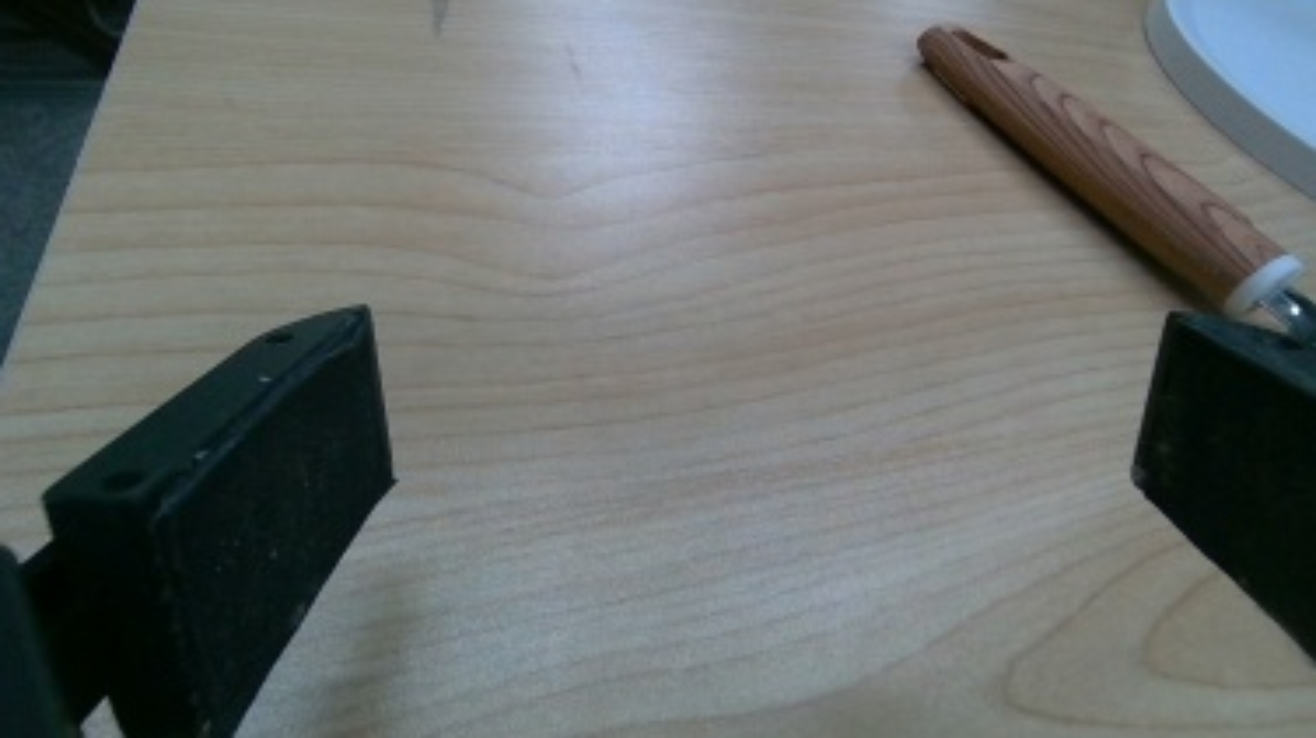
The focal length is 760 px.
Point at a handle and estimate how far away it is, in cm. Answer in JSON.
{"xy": [1142, 194], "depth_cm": 19.0}
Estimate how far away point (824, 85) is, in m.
0.222
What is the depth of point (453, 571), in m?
0.113
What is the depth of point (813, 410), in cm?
14.4
